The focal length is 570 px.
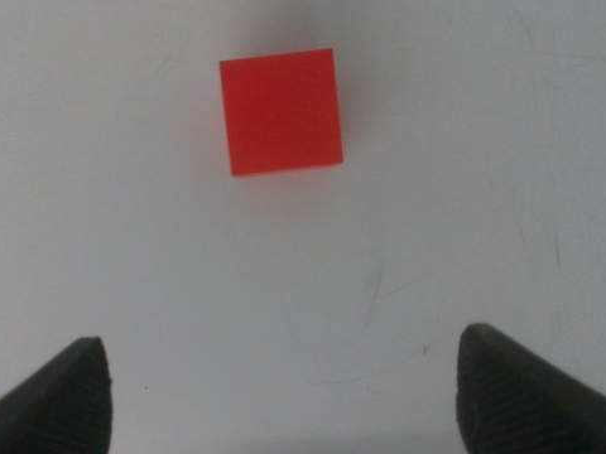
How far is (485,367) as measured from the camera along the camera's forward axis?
0.351 feet

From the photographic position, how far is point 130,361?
0.295 metres

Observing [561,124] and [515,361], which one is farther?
[561,124]

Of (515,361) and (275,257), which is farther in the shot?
(275,257)

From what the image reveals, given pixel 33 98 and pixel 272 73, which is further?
pixel 33 98

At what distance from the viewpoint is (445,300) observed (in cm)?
30.2

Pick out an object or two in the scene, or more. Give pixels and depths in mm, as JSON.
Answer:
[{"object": "red cube", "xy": [282, 111], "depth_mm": 242}]

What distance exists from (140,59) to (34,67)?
0.054 meters

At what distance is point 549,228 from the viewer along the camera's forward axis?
0.302 m

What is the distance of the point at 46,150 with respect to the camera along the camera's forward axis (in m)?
0.288

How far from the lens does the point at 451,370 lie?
0.303m

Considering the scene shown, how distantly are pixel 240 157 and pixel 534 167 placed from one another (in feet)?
0.511

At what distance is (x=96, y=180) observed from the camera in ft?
0.952

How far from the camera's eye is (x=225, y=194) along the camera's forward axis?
0.965 feet

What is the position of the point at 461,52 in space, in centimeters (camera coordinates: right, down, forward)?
(8.0, -8.9, 29.7)

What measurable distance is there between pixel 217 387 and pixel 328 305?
0.072 metres

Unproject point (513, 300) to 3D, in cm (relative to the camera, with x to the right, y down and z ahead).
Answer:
(10.8, 3.8, 30.3)

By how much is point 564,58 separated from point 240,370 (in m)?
0.231
